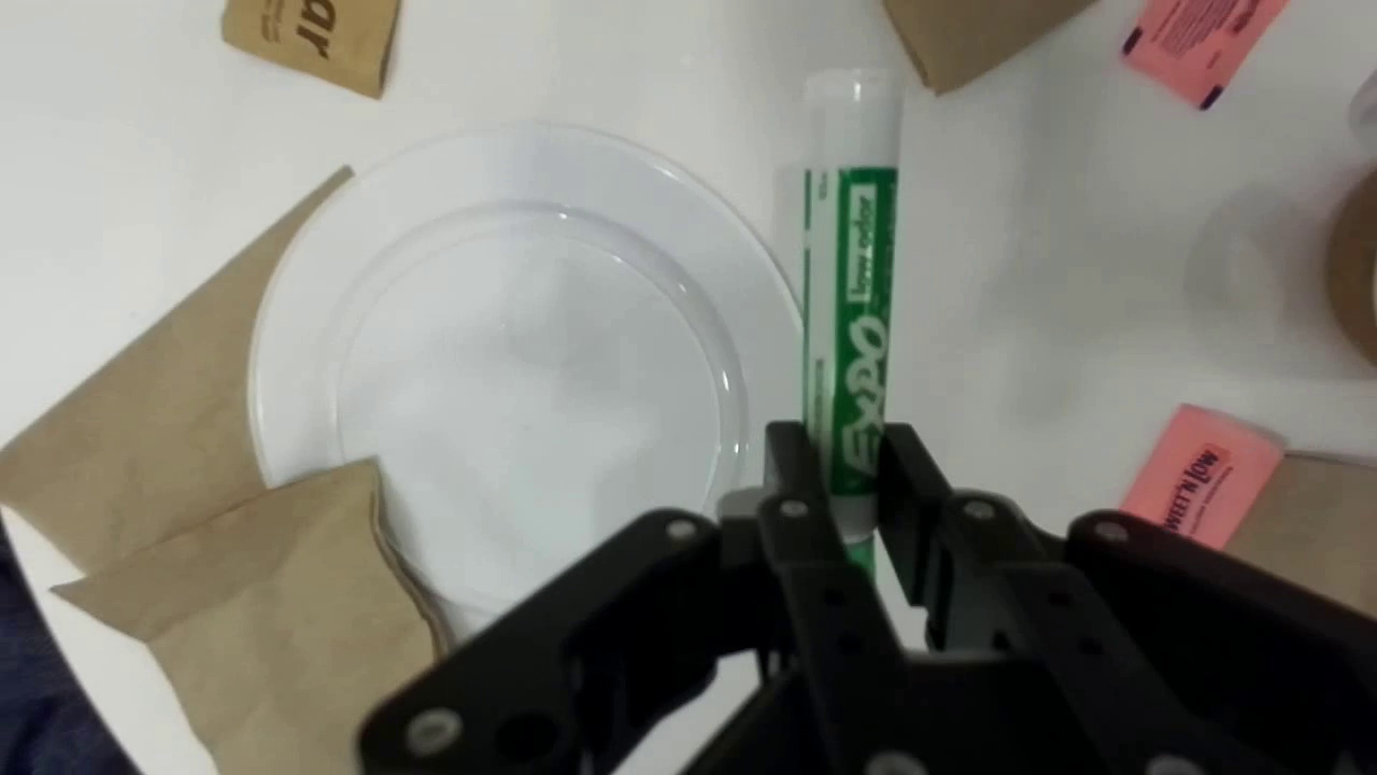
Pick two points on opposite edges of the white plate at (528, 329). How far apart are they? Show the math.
Physical size ≈ 17.9 cm
Opposite edges: (265, 474), (752, 234)
Size in pixels = √((752 − 265)² + (474 − 234)²) = 543 px
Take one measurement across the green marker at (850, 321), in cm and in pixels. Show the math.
Physical size ≈ 1.6 cm
Opposite edges: (805, 320), (889, 322)
Size in pixels = √((889 − 805)² + (322 − 320)²) = 84 px
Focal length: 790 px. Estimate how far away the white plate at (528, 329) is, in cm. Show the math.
Depth = focal length × physical size ÷ size in pixels = 790 × 17.9 ÷ 543 = 26.0 cm
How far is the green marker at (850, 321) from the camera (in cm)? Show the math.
Depth = focal length × physical size ÷ size in pixels = 790 × 1.6 ÷ 84 = 15.0 cm
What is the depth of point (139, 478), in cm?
26.2
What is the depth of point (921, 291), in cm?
25.5
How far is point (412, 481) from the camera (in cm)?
26.5
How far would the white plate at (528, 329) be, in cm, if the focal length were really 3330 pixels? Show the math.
Depth = focal length × physical size ÷ size in pixels = 3330 × 17.9 ÷ 543 = 109.8 cm
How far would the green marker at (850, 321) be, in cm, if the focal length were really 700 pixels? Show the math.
Depth = focal length × physical size ÷ size in pixels = 700 × 1.6 ÷ 84 = 13.3 cm
